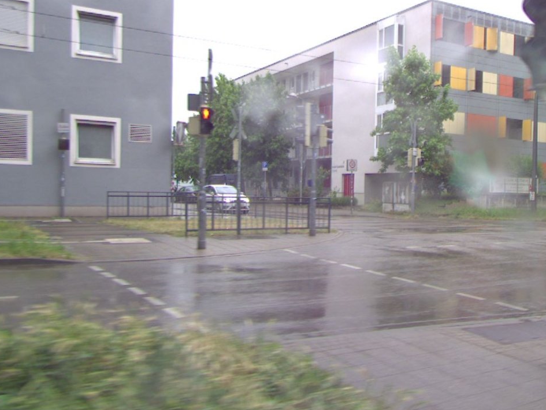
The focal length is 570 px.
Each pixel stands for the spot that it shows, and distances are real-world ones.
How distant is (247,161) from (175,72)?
79.5 ft

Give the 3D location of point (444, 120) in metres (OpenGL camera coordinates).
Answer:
(10.90, 5.13, -35.21)

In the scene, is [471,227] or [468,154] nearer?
[471,227]

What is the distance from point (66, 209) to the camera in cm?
2144

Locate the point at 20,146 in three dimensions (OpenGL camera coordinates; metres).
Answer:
(-8.80, 2.00, -20.78)

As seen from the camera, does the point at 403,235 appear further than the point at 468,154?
No

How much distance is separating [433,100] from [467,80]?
720 centimetres

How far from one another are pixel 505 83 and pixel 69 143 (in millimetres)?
28917

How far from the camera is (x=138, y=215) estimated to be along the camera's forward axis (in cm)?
1951

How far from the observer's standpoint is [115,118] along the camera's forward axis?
72.5 ft

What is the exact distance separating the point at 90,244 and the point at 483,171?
84.8 feet

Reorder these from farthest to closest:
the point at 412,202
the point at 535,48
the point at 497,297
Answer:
the point at 412,202
the point at 497,297
the point at 535,48

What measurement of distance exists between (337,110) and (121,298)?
26097 millimetres

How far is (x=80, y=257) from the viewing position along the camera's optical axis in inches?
401

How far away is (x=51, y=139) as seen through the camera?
2117 cm

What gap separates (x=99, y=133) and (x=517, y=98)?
2873cm

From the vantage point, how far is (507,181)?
3122 centimetres

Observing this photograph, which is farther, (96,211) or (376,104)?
(376,104)

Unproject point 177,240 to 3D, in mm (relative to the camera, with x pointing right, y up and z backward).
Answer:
(-2029, -734, -12493)

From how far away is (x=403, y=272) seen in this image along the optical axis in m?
9.03

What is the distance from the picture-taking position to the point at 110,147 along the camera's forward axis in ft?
72.7

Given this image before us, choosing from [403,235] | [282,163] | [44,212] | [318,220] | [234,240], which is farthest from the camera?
[282,163]

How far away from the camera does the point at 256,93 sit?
4404cm
